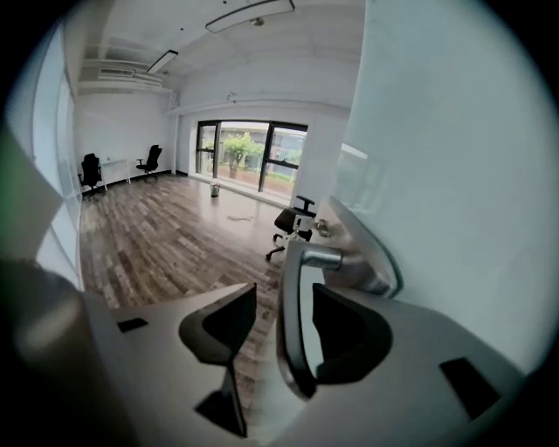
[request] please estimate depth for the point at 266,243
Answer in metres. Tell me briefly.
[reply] Close to 1.76 metres.
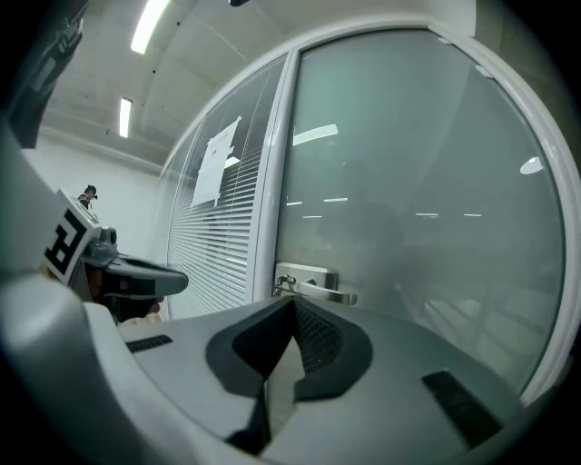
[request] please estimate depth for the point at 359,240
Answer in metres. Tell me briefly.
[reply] Close to 0.28 metres.
